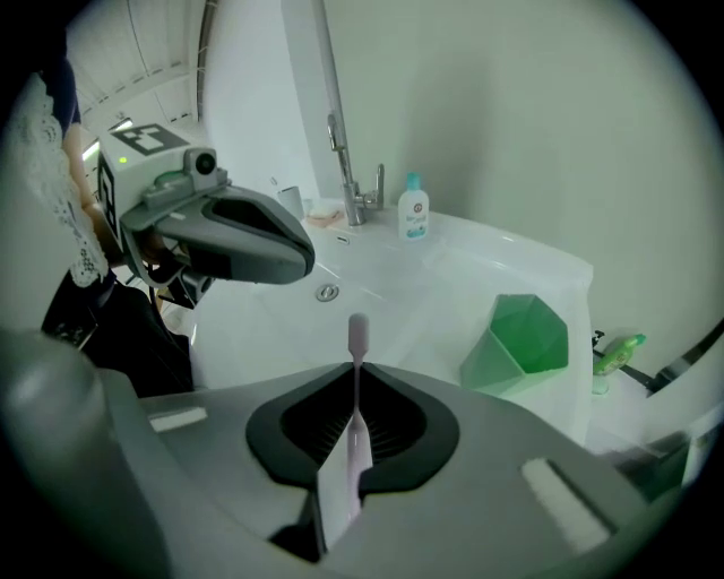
Input: What distance separates the spot at <302, 175> from the camera?
Output: 624 mm.
Input: Is distance camera to the spot at <367, 174> smaller than 270 mm?
Output: No.
Input: Need the farther of the spot at <470, 165> and the spot at <497, 276> from the camera.
Output: The spot at <470, 165>.
